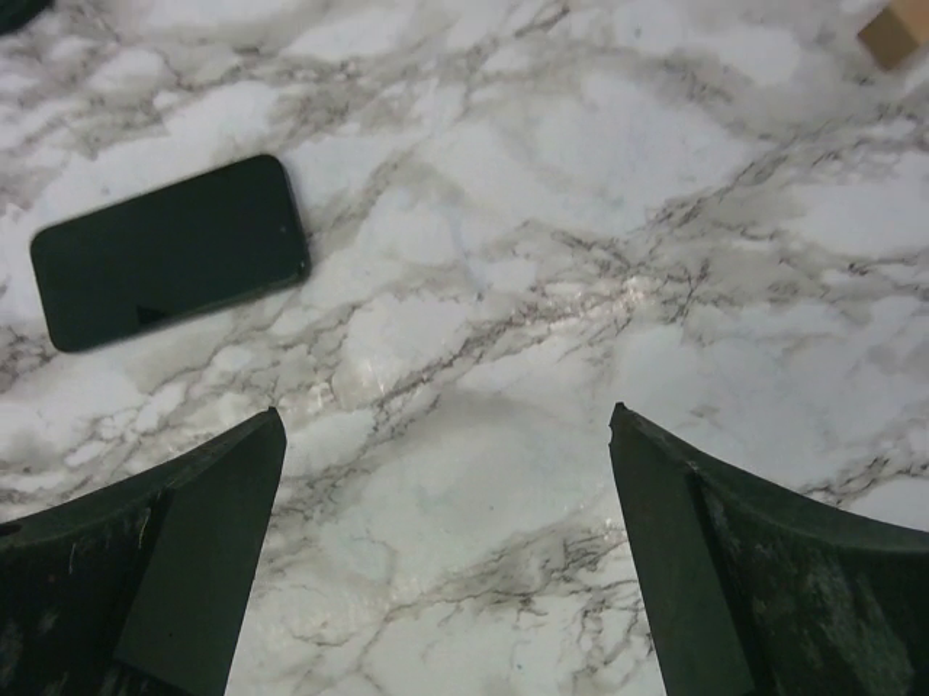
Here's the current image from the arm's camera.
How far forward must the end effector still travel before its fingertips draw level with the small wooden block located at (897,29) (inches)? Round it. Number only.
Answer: 8
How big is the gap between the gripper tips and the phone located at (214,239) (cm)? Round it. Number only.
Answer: 21
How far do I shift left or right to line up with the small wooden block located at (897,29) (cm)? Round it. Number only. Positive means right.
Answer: +21
